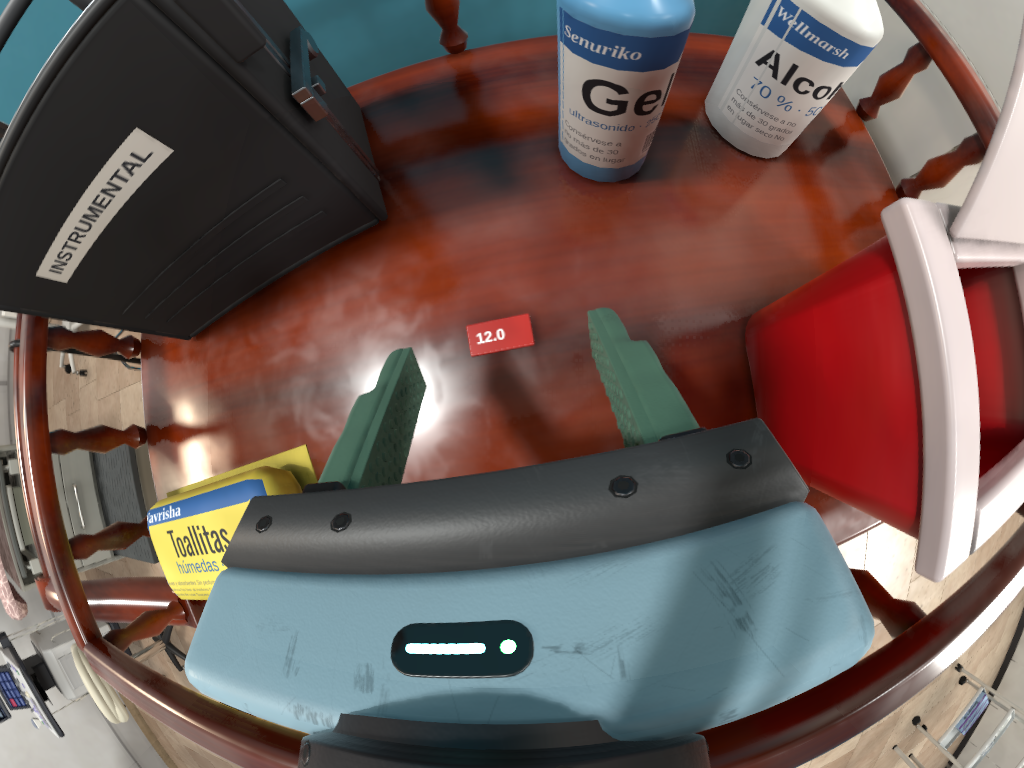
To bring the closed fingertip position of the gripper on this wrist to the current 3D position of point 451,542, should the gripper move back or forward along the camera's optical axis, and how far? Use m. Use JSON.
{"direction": "back", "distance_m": 0.096}

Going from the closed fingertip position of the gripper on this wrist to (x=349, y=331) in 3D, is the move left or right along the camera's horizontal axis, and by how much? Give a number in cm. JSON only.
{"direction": "left", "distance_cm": 9.7}

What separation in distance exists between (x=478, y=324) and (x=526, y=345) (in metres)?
0.029

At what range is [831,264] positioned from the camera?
0.636 feet

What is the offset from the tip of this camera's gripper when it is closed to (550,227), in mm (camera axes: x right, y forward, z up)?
(26, 62, 78)

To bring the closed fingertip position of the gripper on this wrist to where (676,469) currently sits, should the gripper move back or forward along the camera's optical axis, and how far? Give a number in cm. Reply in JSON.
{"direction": "back", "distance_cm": 9.4}

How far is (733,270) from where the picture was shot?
20.2 cm

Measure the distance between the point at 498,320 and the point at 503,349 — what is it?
0.054 ft

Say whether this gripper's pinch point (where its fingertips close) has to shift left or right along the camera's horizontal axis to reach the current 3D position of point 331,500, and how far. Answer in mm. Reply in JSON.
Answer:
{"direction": "left", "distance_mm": 32}

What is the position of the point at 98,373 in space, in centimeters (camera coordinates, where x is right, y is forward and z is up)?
(-203.1, 111.9, 5.2)

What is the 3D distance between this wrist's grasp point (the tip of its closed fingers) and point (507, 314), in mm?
68

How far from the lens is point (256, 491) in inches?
7.35

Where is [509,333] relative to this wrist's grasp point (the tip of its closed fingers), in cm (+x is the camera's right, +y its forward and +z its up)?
(0.2, 5.9, 1.4)

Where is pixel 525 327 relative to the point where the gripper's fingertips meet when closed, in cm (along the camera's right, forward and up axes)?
(1.1, 5.8, 1.7)

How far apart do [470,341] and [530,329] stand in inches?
1.33

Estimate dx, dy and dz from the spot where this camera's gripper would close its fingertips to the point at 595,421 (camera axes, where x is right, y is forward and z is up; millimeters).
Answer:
(50, 57, -34)

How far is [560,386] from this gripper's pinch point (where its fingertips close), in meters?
0.068

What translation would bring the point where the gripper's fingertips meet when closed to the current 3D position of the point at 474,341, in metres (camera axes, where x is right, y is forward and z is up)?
(-0.017, 0.061, 0.010)

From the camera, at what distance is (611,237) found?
0.691ft

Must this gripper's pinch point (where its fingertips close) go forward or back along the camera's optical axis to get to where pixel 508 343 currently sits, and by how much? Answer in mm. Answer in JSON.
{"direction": "forward", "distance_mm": 59}
